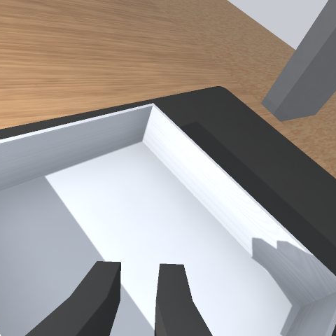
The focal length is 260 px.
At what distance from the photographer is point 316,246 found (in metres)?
0.28

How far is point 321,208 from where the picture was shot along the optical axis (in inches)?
12.94

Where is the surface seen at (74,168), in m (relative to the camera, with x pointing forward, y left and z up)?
(0.251, 0.088, 0.000)

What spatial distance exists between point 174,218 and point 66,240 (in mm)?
95

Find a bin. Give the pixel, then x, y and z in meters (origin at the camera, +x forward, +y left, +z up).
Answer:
(134, 219), at (0.233, 0.029, -0.046)

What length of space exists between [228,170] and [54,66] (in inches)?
10.65

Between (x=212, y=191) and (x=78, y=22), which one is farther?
(x=78, y=22)

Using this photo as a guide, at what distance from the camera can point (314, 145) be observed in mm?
2262

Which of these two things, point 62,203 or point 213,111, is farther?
point 213,111

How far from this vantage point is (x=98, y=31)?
47.1 cm

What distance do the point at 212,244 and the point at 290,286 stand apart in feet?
0.25

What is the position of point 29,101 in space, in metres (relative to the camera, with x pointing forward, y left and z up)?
(0.298, 0.154, 0.074)

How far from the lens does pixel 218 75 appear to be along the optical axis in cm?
50.8

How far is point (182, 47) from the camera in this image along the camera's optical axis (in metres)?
0.54

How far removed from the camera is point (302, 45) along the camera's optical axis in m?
1.84

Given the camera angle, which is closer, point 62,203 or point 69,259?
point 69,259

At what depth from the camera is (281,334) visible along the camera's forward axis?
20.2cm

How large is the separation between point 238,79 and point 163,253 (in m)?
2.79
